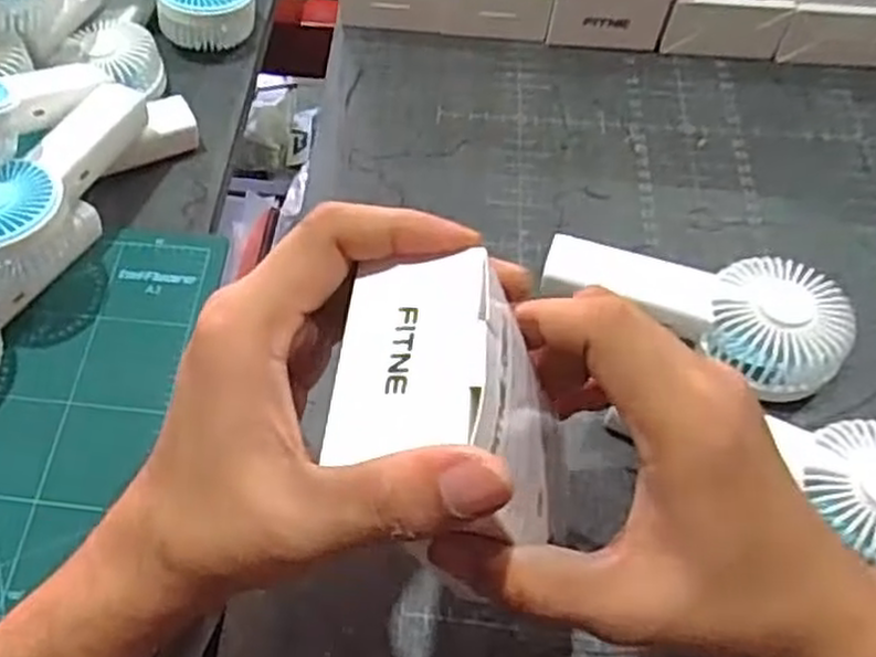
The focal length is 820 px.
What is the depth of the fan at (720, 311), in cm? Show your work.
Endpoints: (555, 233), (838, 371)
Real size ≈ 15.5 cm
Size in pixels = √((838 − 555)² + (371 − 233)²) = 315 px
Depth = focal length × real size / size in pixels = 820 × 15.5 / 315 = 40.3 cm
